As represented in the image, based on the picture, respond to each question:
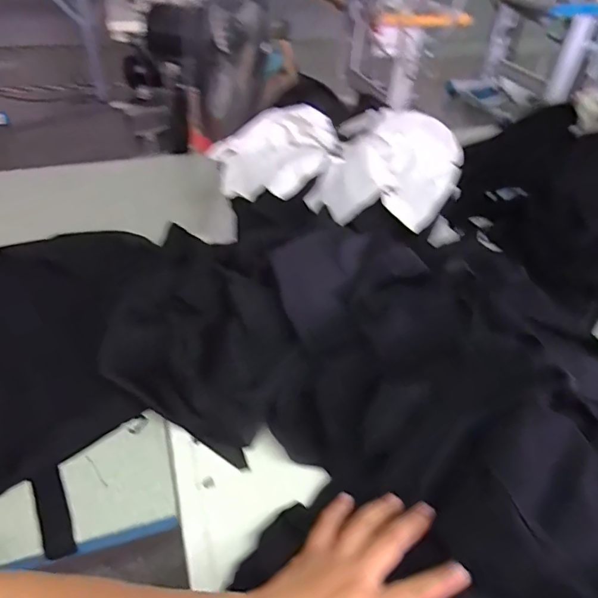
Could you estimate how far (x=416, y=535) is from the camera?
0.380 m

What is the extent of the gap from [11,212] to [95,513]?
2.655 feet

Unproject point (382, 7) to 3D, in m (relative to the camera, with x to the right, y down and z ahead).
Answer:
(0.445, -1.563, 2.490)

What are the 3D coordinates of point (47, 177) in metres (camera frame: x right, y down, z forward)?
(-0.546, -0.265, 1.010)

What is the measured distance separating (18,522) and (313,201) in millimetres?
524

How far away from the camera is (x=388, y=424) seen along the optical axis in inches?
17.09

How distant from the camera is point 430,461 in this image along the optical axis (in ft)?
1.332

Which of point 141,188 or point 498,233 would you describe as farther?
point 141,188

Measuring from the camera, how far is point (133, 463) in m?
0.490

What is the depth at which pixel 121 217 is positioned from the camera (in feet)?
3.528

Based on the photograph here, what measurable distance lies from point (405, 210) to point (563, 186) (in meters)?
0.315

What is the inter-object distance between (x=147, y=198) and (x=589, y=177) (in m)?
0.876

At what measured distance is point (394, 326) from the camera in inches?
19.74

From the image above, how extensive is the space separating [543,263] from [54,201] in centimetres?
99.2

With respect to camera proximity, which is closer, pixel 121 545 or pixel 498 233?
pixel 121 545

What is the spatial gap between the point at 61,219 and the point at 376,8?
2.210m

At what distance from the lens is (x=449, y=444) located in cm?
40.3

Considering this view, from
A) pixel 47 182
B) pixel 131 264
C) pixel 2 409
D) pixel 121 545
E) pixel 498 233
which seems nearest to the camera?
pixel 121 545

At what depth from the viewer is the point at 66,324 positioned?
1.953 feet

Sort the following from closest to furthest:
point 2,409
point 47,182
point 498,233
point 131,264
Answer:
point 2,409 < point 131,264 < point 498,233 < point 47,182

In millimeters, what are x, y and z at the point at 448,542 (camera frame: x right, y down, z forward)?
(121, 197, 375)

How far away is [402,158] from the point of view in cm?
71.1

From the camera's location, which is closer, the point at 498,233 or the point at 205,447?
the point at 205,447
